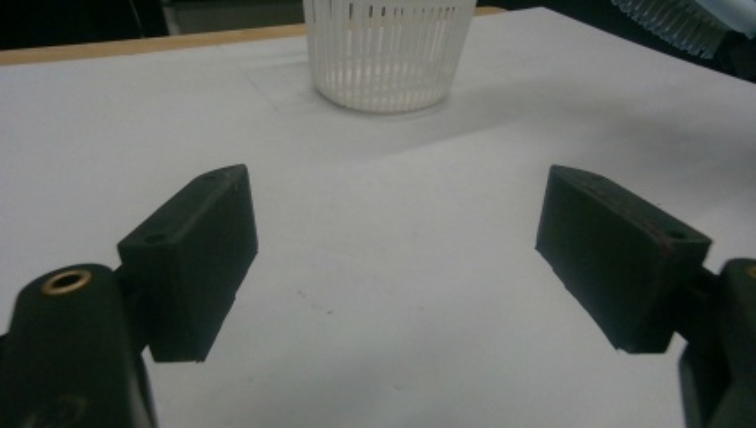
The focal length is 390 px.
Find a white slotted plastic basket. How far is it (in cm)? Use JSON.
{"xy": [384, 43], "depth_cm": 27.2}
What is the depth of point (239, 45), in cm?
40.4
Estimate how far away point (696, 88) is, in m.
0.438
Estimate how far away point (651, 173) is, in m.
0.292
